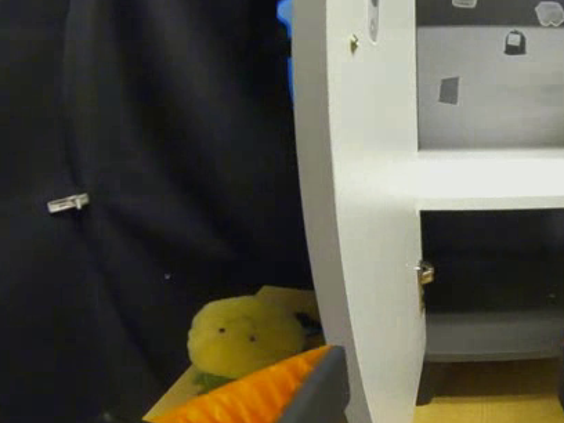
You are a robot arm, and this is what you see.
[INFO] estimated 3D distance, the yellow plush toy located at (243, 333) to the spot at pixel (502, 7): 0.636m
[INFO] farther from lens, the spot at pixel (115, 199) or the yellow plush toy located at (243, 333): the spot at pixel (115, 199)
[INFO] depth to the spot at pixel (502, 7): 0.512m
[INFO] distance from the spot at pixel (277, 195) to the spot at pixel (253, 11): 0.406m
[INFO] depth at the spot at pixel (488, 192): 0.375m
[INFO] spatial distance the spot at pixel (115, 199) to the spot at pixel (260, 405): 0.926m
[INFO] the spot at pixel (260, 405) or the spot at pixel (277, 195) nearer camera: the spot at pixel (260, 405)
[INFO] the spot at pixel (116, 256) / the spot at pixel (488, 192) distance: 0.845m
